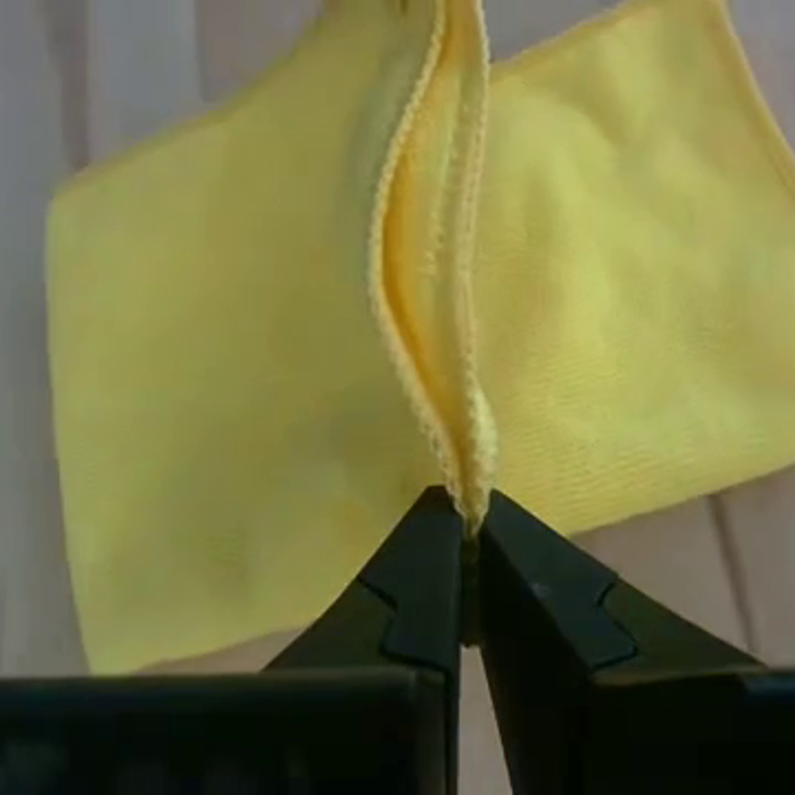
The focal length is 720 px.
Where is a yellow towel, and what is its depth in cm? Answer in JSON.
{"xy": [531, 252], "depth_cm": 19.9}
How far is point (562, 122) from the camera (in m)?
0.210
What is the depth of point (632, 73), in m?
0.210
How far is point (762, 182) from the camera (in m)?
0.196
